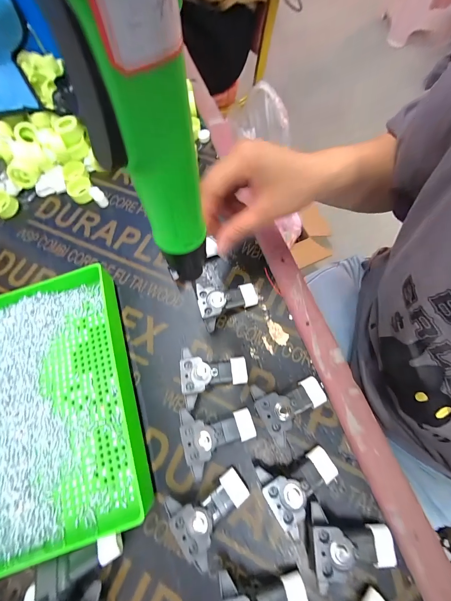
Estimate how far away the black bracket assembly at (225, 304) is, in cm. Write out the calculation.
Edges: (197, 299), (260, 299)
Actual span ~ 7.0 cm
Span in pixels = 260 - 197 = 63 px
Focal length ~ 260 px
Depth = focal length * actual span / span in pixels = 260 * 7.0 / 63 = 28.9 cm
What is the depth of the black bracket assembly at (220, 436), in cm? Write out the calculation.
Edges: (180, 436), (256, 436)
Actual span ~ 7.2 cm
Span in pixels = 256 - 180 = 76 px
Depth = focal length * actual span / span in pixels = 260 * 7.2 / 76 = 24.6 cm
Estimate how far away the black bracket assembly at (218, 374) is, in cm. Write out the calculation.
Edges: (180, 379), (248, 379)
Actual span ~ 6.9 cm
Span in pixels = 248 - 180 = 68 px
Depth = focal length * actual span / span in pixels = 260 * 6.9 / 68 = 26.4 cm
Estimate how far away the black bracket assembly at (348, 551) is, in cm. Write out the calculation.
Edges: (320, 506), (321, 595)
Actual span ~ 7.1 cm
Span in pixels = sqrt((321 - 320)**2 + (595 - 506)**2) = 89 px
Depth = focal length * actual span / span in pixels = 260 * 7.1 / 89 = 20.7 cm
